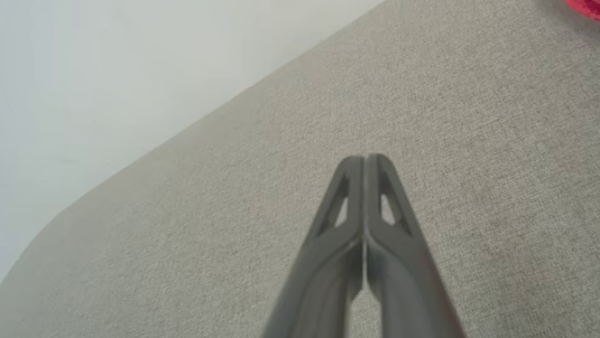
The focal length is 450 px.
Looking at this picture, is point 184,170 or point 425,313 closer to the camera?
point 425,313

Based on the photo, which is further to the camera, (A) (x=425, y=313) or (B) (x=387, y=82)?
(B) (x=387, y=82)

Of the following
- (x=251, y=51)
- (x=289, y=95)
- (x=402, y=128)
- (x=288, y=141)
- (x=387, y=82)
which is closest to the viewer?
(x=402, y=128)

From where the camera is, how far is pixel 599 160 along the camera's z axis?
0.160 metres

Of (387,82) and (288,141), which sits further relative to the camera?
(288,141)

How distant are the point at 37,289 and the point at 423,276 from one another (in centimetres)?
53.0

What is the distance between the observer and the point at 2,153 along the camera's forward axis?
846 mm

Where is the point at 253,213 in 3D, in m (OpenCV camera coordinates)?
(-0.030, 0.029, 0.300)

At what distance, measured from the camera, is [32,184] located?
2.926ft

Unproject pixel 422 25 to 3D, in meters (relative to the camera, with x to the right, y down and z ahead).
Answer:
(0.091, -0.108, 0.319)

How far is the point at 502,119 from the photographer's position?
8.10 inches

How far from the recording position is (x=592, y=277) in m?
0.140

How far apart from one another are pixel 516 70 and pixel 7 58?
2.434ft

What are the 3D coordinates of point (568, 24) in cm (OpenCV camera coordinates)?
(14.3, -7.8, 21.3)

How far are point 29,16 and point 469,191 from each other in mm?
688

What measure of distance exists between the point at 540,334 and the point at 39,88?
2.604ft

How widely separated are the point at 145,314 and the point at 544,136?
27.4 cm

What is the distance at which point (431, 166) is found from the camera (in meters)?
0.218

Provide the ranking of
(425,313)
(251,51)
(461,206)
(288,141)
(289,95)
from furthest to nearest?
(251,51), (289,95), (288,141), (461,206), (425,313)

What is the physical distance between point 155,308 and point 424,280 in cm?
27.8

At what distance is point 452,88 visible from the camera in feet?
0.799

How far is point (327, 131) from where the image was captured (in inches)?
11.98

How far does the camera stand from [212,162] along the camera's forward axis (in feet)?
1.324
